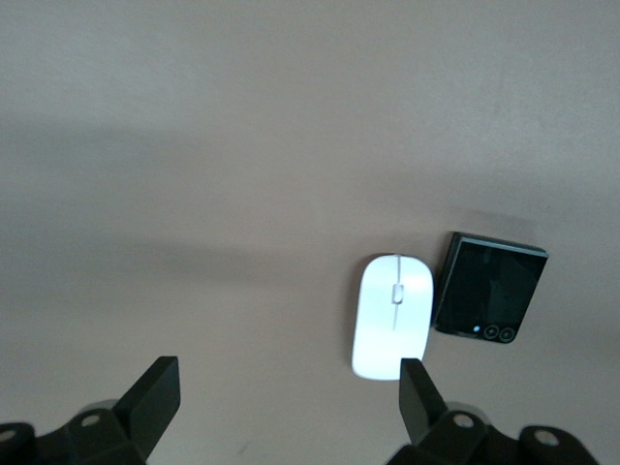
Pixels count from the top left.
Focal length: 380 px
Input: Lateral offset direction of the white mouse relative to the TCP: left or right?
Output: Right
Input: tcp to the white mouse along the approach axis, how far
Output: 12.7 cm
